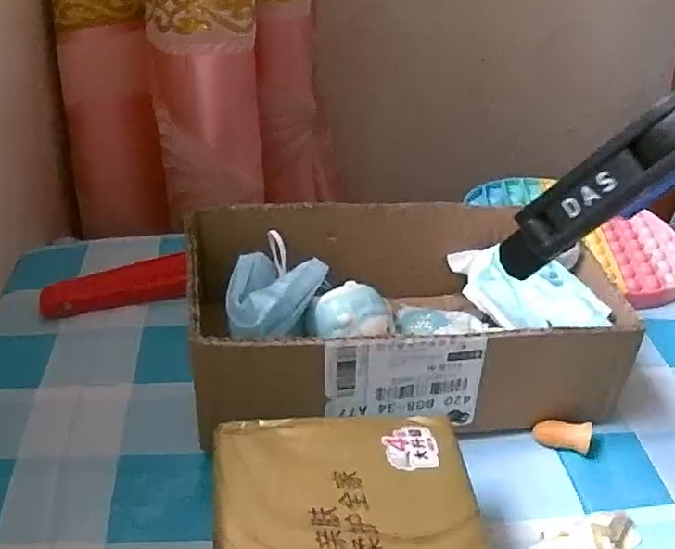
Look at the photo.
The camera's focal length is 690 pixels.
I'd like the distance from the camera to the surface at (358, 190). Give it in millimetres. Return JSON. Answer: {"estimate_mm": 1262}
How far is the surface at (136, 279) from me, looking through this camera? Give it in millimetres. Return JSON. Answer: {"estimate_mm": 447}
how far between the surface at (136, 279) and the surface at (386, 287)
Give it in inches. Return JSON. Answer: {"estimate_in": 6.5}
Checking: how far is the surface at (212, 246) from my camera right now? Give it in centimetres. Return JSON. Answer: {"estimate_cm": 41.0}
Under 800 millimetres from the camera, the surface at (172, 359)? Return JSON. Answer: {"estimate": true}
